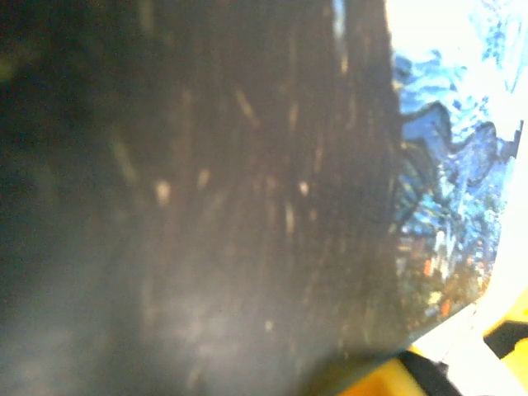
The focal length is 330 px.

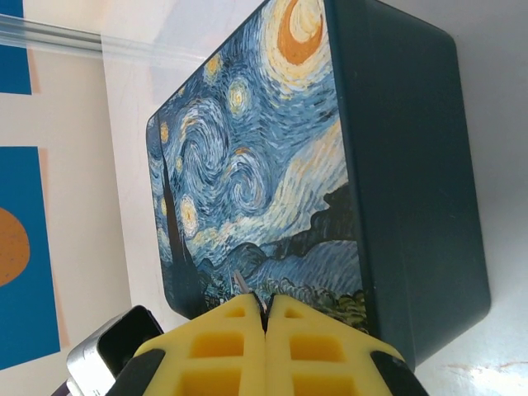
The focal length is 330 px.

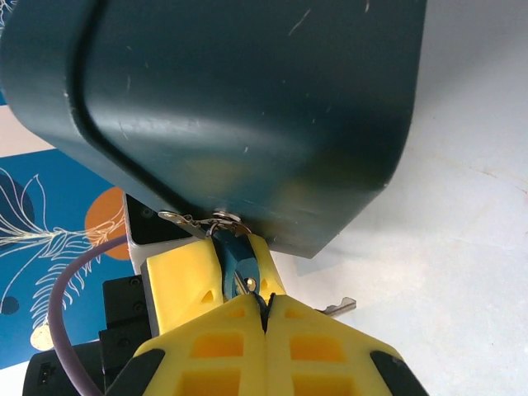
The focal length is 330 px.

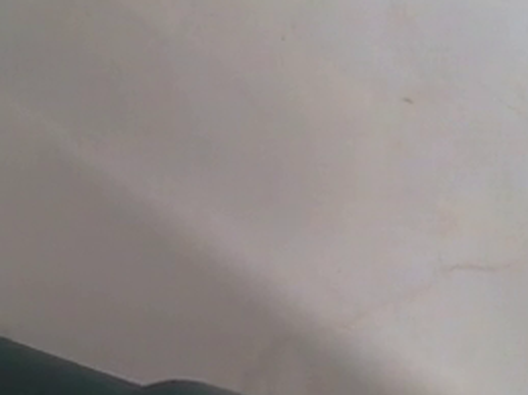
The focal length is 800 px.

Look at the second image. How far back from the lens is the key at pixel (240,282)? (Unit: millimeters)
132
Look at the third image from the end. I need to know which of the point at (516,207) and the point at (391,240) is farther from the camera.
point at (516,207)
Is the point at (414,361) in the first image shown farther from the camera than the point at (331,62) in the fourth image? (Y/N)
N
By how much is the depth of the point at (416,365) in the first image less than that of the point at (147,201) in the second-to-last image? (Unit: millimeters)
53
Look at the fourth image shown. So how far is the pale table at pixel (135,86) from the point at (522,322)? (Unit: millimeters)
138
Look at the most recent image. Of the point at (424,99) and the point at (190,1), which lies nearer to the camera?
point at (190,1)
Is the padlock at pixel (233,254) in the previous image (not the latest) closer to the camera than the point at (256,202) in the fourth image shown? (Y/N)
Y
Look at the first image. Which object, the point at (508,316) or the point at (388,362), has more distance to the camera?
point at (508,316)
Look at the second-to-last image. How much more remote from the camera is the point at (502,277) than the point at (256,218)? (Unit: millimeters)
34
